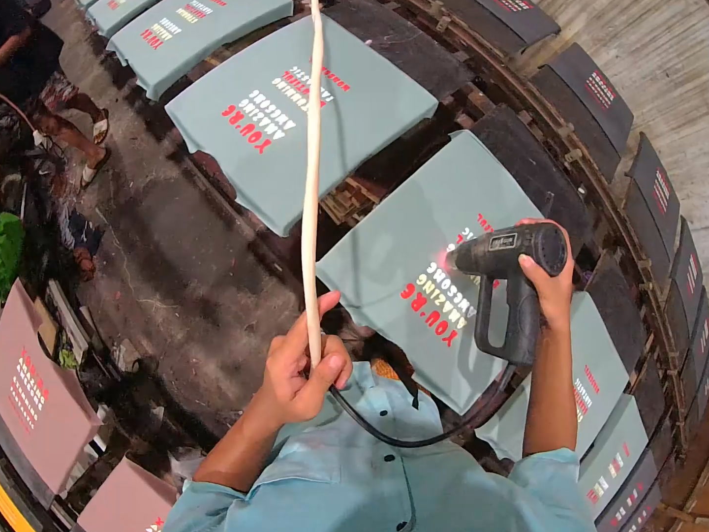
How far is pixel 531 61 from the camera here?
139.0cm

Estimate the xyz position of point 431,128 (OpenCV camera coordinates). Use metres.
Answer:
(0.228, -0.415, 0.824)

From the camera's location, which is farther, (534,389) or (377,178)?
(377,178)

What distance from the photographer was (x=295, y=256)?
4.586 feet

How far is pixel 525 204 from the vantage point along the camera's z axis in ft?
1.906

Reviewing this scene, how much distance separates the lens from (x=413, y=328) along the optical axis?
20.32 inches

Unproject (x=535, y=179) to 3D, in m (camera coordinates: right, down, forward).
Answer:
(0.422, -0.207, 0.600)

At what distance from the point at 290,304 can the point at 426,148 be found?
0.932 metres

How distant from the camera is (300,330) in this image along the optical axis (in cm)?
22.1

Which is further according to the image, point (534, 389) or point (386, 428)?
point (534, 389)

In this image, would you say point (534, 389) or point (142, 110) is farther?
point (142, 110)

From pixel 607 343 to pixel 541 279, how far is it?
1.840ft

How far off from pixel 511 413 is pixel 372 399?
365mm

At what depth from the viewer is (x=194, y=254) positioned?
1.380m

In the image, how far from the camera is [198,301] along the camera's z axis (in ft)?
4.366

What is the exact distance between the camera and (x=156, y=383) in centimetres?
123.4

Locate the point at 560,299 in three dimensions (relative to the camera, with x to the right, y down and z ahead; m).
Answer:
(0.255, 0.039, 0.311)

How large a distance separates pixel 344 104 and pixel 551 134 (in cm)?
57.1

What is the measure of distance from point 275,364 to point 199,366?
1335 mm

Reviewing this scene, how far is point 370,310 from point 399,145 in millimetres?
513

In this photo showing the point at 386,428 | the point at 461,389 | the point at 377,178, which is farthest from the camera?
the point at 377,178

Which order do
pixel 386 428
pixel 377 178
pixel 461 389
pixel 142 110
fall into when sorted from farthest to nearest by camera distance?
pixel 142 110 > pixel 377 178 > pixel 461 389 > pixel 386 428

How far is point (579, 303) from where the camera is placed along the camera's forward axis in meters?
0.599
